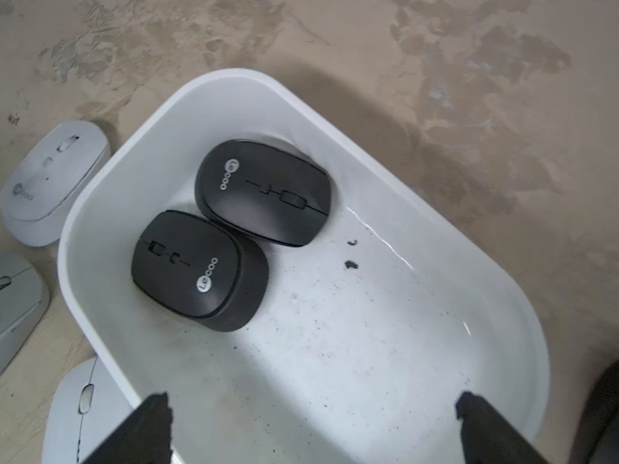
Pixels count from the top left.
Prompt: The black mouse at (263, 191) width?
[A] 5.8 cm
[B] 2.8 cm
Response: A

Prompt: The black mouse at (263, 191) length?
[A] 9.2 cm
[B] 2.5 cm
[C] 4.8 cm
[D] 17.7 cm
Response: A

